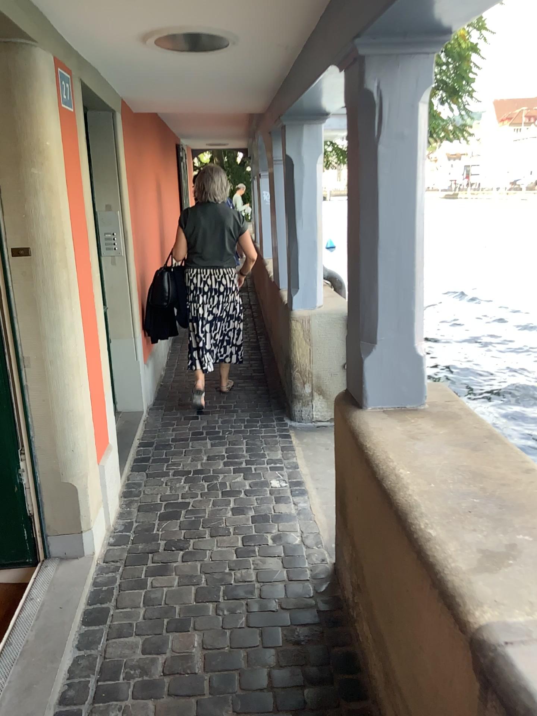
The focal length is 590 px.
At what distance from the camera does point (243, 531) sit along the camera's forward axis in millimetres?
2639

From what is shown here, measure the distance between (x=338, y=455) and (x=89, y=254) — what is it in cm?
130

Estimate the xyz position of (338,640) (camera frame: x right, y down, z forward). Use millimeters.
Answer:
(238, 973, 1971)

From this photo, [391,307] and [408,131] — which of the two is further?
[391,307]

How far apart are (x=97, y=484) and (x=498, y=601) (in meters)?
1.89

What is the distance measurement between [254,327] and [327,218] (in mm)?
1169

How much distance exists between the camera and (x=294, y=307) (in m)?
3.93

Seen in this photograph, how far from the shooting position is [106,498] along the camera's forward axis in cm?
267

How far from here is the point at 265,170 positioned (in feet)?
14.8

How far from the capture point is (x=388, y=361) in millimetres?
1961

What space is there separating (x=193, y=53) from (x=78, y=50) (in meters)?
0.47

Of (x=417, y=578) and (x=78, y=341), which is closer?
(x=417, y=578)

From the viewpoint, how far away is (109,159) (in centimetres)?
350

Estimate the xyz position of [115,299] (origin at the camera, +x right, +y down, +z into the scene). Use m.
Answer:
(-0.97, -0.32, 3.74)

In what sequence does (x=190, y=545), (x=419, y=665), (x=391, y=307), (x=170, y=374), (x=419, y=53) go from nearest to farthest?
(x=419, y=665) < (x=419, y=53) < (x=391, y=307) < (x=190, y=545) < (x=170, y=374)

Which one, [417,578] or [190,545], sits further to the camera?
[190,545]

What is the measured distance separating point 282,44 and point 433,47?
885 mm

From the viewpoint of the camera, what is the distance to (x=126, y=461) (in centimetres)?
334

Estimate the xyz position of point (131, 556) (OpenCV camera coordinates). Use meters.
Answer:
(-0.57, 0.87, 2.47)

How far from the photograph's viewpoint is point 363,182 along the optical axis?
1838 millimetres

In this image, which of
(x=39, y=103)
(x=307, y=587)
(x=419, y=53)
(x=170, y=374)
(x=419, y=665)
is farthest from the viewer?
(x=170, y=374)

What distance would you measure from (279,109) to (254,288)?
1293mm

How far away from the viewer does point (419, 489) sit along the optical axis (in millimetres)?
1443
